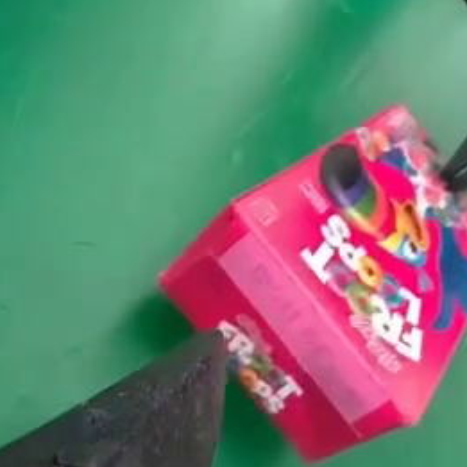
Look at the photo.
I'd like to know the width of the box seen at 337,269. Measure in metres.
~0.071 m.
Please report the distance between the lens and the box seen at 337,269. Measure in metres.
~0.154 m.
